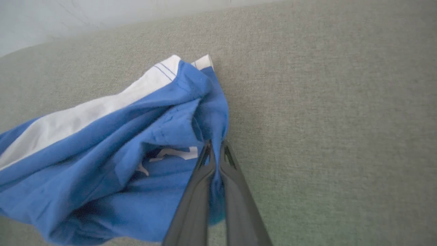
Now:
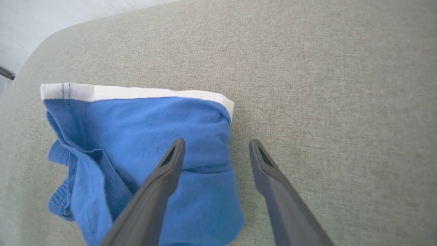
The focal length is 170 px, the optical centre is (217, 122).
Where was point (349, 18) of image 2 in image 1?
[341, 77]
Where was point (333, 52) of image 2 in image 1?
[319, 137]
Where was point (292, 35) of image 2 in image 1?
[264, 103]
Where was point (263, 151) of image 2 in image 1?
on the gripper
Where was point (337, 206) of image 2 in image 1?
out of view
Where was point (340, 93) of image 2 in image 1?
[329, 214]
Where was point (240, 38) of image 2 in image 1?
hidden
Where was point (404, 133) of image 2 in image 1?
out of view
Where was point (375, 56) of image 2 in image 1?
[377, 147]
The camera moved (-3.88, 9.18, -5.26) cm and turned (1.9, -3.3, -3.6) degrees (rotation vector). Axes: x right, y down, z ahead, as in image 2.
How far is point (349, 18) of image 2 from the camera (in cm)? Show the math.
Match in image 1: (341, 77)
Lens distortion: too large to triangulate
Depth by eye ≈ 18.4 cm
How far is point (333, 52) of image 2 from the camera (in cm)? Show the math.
Match in image 1: (319, 137)
Lens distortion: small
Without the rotation = (319, 137) rotated by (-1.9, 3.3, 3.6) degrees = (332, 150)
Disparity in y = 150 - 52 = 98 px
Pixels from centre = 150 - 122 = 28 px
Depth = (focal length · move down - pixels from centre · move ahead) / disparity = (170 · 9.18 - 28 · (-5.26)) / 98 = (1560.6 - (-147.28)) / 98 = 1707.88 / 98 = 17.4 cm
